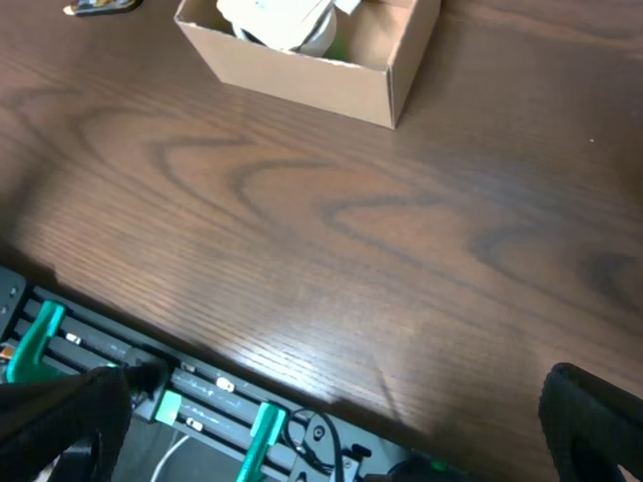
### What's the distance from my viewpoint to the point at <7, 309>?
41.1 centimeters.

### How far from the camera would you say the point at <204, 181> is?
43.5 centimeters.

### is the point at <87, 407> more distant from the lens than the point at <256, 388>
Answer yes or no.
No.

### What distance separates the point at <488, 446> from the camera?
33.6 centimeters.

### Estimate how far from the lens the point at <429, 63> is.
41.6 centimeters.

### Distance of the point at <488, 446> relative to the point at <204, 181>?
34.5 centimeters.

